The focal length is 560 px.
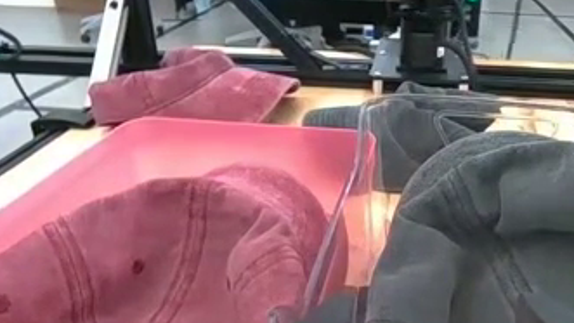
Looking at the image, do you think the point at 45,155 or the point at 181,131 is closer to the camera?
the point at 181,131

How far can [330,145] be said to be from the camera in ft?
1.367

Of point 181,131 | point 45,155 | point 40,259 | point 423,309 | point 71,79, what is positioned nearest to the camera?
point 423,309

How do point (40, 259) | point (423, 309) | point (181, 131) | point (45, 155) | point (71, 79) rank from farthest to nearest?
1. point (71, 79)
2. point (45, 155)
3. point (181, 131)
4. point (40, 259)
5. point (423, 309)

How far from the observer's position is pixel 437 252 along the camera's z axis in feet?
0.713

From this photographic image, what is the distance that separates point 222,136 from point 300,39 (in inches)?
13.92

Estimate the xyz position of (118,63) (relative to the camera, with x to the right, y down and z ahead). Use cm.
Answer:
(-20.8, -12.2, 78.2)

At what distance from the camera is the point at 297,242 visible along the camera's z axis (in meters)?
0.296

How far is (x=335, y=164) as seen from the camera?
0.421 meters

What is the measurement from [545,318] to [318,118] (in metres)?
0.460

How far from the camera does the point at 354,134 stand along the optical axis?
1.340ft

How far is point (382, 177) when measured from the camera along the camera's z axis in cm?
47.3

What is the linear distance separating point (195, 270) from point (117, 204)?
5.8 cm

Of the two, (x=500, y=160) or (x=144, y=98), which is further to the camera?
(x=144, y=98)

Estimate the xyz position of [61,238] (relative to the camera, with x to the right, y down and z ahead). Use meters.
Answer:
(-0.117, 0.042, 0.321)

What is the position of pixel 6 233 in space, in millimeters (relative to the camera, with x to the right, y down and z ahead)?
(-150, 41, 333)

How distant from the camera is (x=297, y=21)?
1.113m

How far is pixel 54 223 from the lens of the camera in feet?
1.074

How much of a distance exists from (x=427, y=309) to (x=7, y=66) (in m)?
0.793

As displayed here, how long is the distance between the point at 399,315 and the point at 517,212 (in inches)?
2.40

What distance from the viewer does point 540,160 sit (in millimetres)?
209

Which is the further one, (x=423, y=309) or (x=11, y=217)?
(x=11, y=217)

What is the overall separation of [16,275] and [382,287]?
194mm
